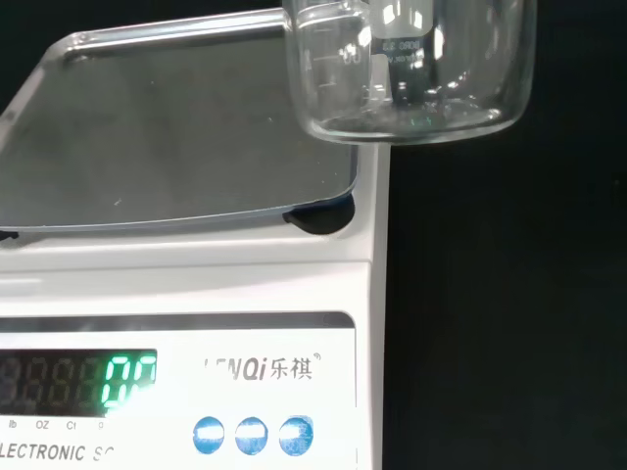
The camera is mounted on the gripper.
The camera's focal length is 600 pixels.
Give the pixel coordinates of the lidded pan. not in frame
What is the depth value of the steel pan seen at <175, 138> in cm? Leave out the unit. 28.8
